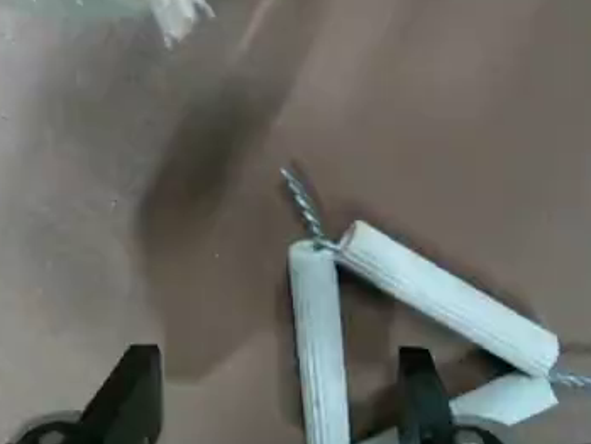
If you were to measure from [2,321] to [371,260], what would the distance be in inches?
3.65

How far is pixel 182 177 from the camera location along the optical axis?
151 millimetres

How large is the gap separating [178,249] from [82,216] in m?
0.024

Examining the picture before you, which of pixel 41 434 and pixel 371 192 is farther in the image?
pixel 371 192

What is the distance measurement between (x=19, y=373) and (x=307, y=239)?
0.270ft

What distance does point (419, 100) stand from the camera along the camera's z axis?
0.465ft

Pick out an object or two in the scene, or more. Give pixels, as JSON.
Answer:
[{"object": "clay triangle", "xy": [402, 339]}]

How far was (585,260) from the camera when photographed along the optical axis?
0.502 ft

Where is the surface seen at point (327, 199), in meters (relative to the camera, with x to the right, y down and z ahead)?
(0.007, -0.006, 0.151)

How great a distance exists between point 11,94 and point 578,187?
0.424 feet

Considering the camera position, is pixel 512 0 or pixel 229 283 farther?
pixel 229 283

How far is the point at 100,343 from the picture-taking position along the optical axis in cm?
16.8

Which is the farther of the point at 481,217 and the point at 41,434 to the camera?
the point at 481,217

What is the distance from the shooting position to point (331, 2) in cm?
13.5

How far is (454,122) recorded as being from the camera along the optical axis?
0.469 feet

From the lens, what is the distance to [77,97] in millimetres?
146

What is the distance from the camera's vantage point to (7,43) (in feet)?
0.467

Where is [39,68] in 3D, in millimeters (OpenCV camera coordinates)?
(-56, -34, 144)
